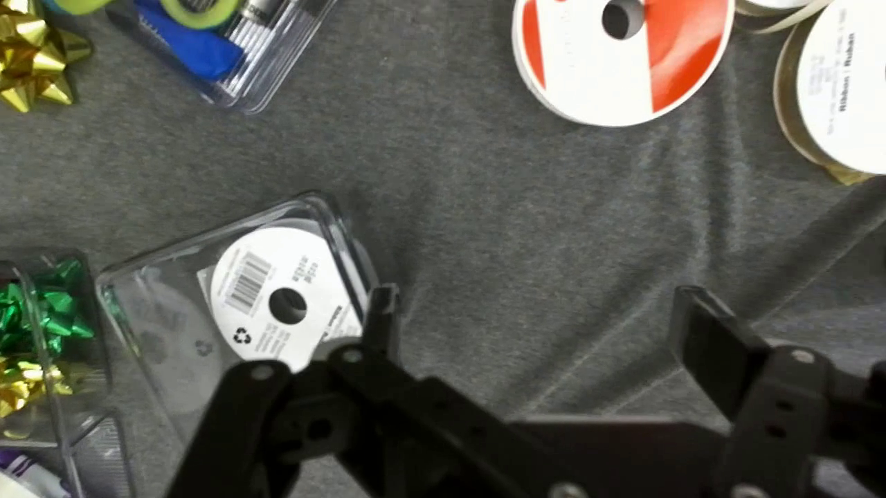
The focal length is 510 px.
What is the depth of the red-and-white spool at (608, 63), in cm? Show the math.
Physical size ~ 9.7 cm
Edges: (516, 63), (718, 63)
Apparent size = 718 - 516 = 202 px
Distance from the camera = focal length * physical size / apparent size = 510 * 9.7 / 202 = 24.5 cm
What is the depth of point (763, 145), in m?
0.279
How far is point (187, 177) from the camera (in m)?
0.301
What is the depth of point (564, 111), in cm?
25.5
